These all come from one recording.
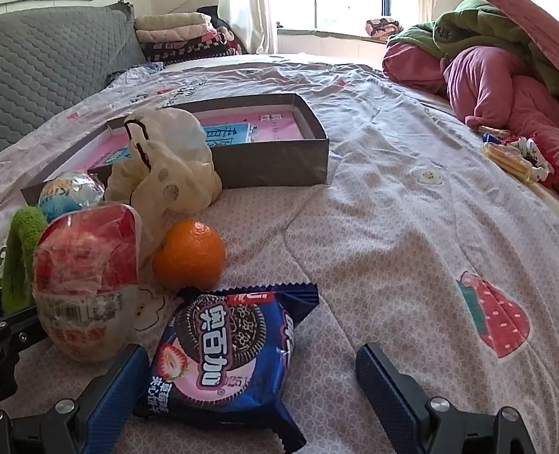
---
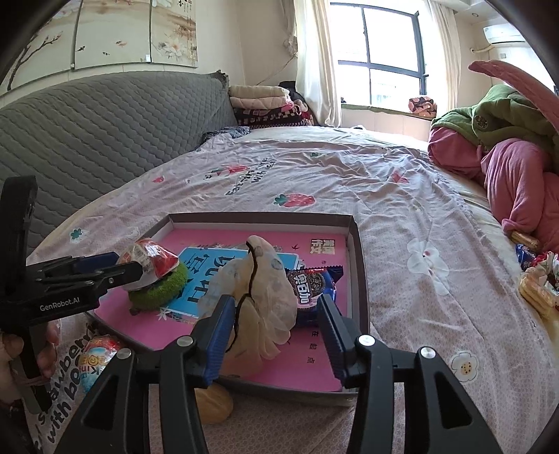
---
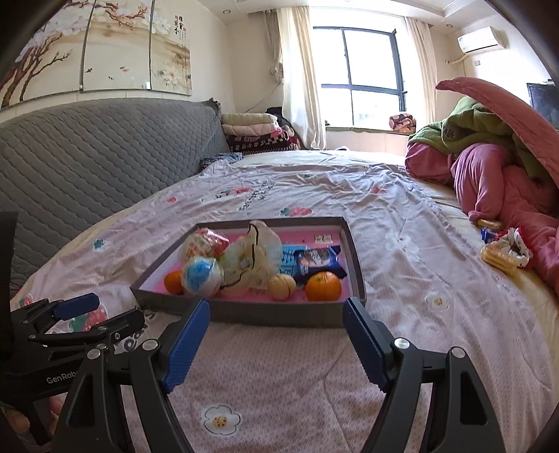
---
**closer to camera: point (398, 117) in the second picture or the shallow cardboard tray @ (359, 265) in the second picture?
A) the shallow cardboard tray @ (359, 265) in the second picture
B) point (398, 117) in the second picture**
A

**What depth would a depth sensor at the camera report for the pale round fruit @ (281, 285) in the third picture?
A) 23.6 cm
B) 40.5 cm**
A

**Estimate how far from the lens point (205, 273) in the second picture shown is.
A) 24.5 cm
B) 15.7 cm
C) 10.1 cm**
A

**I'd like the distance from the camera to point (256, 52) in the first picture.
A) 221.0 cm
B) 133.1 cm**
A

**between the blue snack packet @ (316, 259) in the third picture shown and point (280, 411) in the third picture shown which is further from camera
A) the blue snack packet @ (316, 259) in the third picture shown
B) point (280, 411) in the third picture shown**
A

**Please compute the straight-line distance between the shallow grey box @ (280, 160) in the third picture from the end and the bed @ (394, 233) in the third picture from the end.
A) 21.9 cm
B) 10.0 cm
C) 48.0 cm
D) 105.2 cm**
B

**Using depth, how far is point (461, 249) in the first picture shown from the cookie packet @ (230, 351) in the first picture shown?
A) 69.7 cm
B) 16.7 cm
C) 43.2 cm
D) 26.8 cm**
B

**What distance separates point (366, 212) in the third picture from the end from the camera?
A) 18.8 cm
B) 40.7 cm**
A

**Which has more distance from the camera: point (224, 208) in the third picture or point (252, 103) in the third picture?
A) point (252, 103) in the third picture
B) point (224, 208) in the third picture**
A

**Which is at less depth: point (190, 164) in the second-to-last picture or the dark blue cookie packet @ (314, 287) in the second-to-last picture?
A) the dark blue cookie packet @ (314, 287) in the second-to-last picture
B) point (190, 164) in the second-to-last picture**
A

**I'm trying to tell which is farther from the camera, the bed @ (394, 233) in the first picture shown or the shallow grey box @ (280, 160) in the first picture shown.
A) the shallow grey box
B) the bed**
A

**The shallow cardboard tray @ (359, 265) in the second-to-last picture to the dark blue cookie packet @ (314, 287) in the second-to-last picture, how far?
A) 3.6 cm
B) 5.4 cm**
B

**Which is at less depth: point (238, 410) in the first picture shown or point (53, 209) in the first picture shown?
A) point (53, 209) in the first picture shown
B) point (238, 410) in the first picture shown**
B

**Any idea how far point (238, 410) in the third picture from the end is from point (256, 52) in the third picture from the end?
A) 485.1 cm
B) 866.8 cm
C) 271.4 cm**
C

